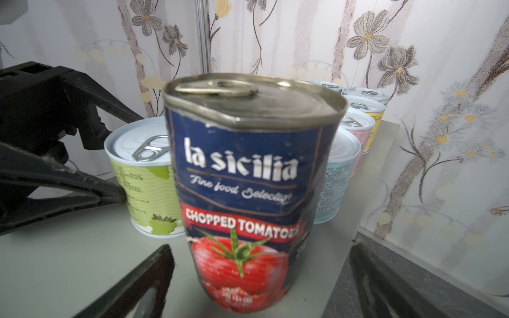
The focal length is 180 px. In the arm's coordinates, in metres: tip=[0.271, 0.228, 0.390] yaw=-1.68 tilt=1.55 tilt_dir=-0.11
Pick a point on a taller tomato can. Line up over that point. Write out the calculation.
Taller tomato can: at (251, 127)
Where the gripper would land: (256, 290)
Offset right in the image ≈ -0.007 m
Offset up in the image ≈ -0.014 m (measured in the arm's xy plane; from this camera angle, the point appears above the landing spot)
Image right, in the arm's axes = (cos(yaw), sin(yaw)) = (cos(-1.68), sin(-1.68)) = (-0.109, -0.994)
Image up, in the arm's axes = (-sin(yaw), cos(yaw)) = (0.994, -0.109)
Move = offset right × image right + offset up × image up = -0.007 × (-0.109, -0.994) + (-0.014) × (0.994, -0.109) = (-0.013, 0.008) m
New position = tip + move = (0.271, 0.228) + (-0.013, 0.008) = (0.258, 0.236) m
Length of the move = √((-0.013)² + 0.008²) = 0.015 m
Lined up to begin with (within 0.02 m)? 0.015 < 0.02, so yes
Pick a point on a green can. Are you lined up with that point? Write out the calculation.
Green can: at (136, 146)
Where the gripper would land: (256, 290)
Offset right in the image ≈ -0.083 m
Offset up in the image ≈ 0.046 m
Image right, in the arm's axes = (cos(yaw), sin(yaw)) = (cos(-1.68), sin(-1.68)) = (-0.109, -0.994)
Image up, in the arm's axes = (-sin(yaw), cos(yaw)) = (0.994, -0.109)
Move = offset right × image right + offset up × image up = -0.083 × (-0.109, -0.994) + 0.046 × (0.994, -0.109) = (0.055, 0.077) m
New position = tip + move = (0.271, 0.228) + (0.055, 0.077) = (0.326, 0.305) m
Length of the move = √(0.055² + 0.077²) = 0.095 m
Lined up (within 0.02 m)? 0.095 ≥ 0.02, so no
